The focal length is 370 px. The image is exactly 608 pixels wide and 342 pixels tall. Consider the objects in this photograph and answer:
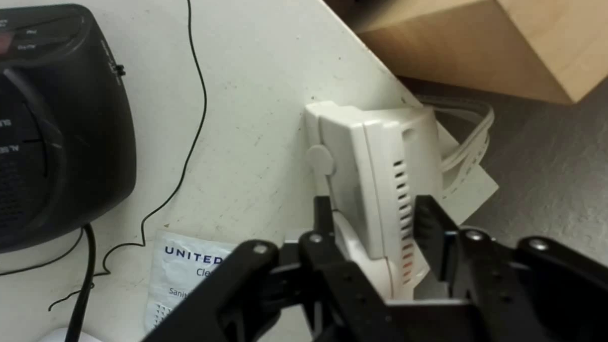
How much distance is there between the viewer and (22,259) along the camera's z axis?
22.1cm

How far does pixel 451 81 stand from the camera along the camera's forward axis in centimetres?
21.5

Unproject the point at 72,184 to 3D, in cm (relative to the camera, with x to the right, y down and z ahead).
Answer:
(-10.3, 0.6, 16.6)

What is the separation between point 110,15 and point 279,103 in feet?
0.307

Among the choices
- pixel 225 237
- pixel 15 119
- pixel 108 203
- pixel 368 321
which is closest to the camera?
pixel 368 321

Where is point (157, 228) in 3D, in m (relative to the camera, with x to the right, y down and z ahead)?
(-0.088, 0.034, 0.223)

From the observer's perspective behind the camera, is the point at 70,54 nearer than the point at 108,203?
Yes

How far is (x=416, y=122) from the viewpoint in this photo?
0.166m

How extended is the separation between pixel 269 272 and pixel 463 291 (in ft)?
0.189

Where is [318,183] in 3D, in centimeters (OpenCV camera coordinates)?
(0.8, 0.7, 20.4)

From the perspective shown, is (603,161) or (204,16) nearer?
(204,16)

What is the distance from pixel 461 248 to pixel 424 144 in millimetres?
66

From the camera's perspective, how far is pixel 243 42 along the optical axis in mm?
194

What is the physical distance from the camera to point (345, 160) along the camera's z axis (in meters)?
0.165

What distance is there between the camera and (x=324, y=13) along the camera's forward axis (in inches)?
7.61

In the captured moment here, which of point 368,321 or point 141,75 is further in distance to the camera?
point 141,75

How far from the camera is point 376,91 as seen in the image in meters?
0.209

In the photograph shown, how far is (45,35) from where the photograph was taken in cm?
15.8

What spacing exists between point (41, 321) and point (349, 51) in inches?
9.91

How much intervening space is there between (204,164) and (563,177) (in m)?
0.246

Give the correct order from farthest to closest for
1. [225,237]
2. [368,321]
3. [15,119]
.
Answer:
[225,237]
[15,119]
[368,321]

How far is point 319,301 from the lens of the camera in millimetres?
105

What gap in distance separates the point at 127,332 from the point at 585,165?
329mm
